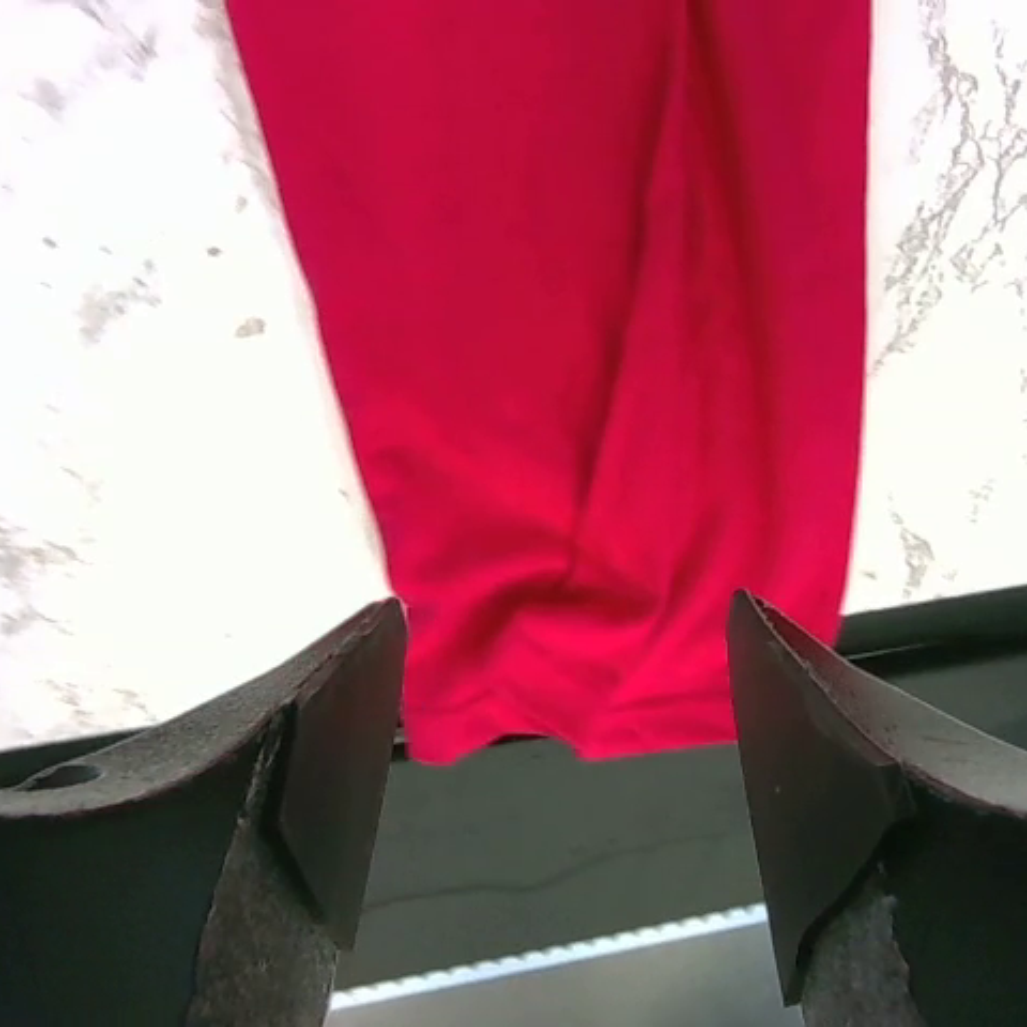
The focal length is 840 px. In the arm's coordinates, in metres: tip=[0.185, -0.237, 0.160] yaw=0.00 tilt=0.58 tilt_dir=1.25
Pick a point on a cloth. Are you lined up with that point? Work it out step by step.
Cloth: at (574, 215)
Where the gripper would land: (477, 435)
Error right in the image ≈ 0.033 m
Error up in the image ≈ 0.070 m
Image right, in the arm's axes = (cos(yaw), sin(yaw)) = (cos(0.00), sin(0.00)) = (1.000, 0.000)
Image up, in the arm's axes = (-sin(yaw), cos(yaw)) = (0.000, 1.000)
Move = error right × image right + error up × image up = 0.033 × (1.000, 0.000) + 0.070 × (0.000, 1.000) = (0.033, 0.070) m
New position = tip + move = (0.185, -0.237) + (0.033, 0.070) = (0.218, -0.167) m
Distance to move = √(0.033² + 0.070²) = 0.077 m
Lined up (within 0.02 m)? 0.077 ≥ 0.02, so no
